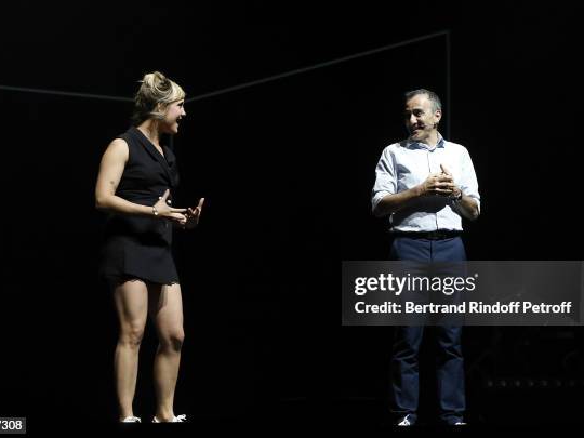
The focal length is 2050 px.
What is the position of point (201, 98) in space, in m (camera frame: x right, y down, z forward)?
(-0.51, -0.68, 11.66)

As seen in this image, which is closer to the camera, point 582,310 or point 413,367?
point 413,367

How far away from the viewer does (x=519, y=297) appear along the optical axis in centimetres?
1066

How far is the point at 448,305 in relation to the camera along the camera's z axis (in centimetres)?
776

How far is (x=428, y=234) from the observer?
313 inches

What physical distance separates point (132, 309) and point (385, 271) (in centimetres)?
294

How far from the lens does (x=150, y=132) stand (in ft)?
25.1

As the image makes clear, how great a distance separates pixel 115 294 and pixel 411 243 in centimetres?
126

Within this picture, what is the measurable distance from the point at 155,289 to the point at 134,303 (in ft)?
0.67

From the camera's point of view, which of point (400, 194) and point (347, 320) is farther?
point (347, 320)

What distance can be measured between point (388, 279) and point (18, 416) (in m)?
2.23

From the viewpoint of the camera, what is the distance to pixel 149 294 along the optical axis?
7.50m

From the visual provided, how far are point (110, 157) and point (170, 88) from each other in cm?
42

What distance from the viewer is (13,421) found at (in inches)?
283

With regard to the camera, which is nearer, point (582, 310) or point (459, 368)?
point (459, 368)

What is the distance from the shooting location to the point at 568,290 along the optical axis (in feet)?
34.5

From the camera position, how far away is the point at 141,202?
292 inches

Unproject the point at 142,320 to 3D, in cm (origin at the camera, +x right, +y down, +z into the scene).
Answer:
(-53, 36, 731)

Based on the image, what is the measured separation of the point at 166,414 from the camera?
7439mm

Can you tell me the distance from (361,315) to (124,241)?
4.04m

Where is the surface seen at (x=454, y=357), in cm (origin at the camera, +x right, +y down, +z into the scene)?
(62, 52, 777)
